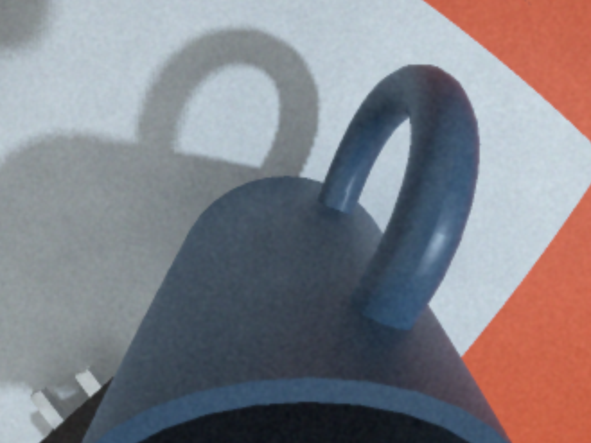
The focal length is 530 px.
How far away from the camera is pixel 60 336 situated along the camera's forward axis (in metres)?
0.170

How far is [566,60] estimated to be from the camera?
0.151m

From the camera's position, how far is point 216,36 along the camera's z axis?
5.74 inches

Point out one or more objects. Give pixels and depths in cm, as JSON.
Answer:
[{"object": "mug", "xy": [309, 345], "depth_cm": 5.9}]

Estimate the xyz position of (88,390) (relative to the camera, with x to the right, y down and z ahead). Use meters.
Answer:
(-0.068, 0.055, 0.161)

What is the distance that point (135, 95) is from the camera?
0.149 metres

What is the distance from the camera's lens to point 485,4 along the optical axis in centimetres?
14.6

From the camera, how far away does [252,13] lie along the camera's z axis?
144mm

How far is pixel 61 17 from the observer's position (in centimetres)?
14.2

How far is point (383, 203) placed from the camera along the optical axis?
0.161 m

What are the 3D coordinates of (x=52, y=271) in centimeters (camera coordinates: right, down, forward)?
(-8.0, 1.6, 16.3)
